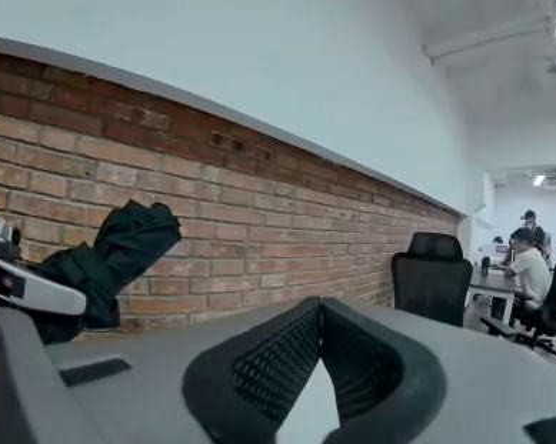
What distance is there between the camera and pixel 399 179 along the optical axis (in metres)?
1.021

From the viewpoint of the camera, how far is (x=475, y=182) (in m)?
2.097

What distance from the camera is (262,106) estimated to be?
1.889 ft

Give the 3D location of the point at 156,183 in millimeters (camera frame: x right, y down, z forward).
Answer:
(-346, -98, 587)

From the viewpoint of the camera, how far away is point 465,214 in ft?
6.890

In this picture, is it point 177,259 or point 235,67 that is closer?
point 235,67

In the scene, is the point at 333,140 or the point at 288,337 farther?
the point at 333,140

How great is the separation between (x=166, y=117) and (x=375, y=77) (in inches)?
37.48

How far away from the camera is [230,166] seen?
69.4 centimetres

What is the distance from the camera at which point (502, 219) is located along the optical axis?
313.3cm

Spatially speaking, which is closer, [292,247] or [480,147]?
[292,247]

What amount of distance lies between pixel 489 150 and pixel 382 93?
245.6 cm

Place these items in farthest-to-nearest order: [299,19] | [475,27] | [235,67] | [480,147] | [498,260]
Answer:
[498,260]
[480,147]
[475,27]
[299,19]
[235,67]

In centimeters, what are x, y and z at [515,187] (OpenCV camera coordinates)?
(489.4, -51.7, 280.7)

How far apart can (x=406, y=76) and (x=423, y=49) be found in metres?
0.687

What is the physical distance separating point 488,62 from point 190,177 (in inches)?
115.58

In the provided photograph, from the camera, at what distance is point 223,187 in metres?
0.692

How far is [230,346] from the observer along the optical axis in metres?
0.080

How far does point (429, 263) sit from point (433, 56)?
182.4 centimetres

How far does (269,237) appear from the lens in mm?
799

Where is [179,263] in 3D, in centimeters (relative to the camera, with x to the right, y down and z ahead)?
(-29.4, 12.6, 64.5)

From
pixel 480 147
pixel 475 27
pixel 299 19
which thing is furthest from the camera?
pixel 480 147

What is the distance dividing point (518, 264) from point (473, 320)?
1154 millimetres
